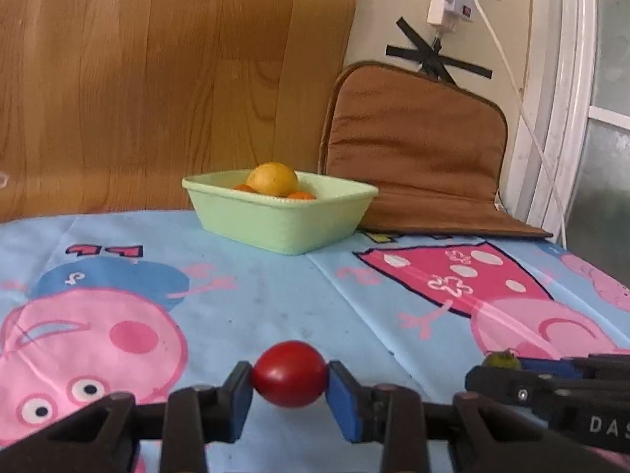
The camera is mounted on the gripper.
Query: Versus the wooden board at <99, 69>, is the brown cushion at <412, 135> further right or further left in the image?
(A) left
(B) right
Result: B
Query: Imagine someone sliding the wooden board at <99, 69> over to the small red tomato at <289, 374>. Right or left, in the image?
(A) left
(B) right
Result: B
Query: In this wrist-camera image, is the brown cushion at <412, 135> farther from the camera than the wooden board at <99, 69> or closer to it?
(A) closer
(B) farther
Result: B
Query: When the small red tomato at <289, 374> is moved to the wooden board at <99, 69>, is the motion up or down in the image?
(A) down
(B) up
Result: B
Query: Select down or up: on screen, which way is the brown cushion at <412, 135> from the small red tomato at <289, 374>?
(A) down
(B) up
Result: B
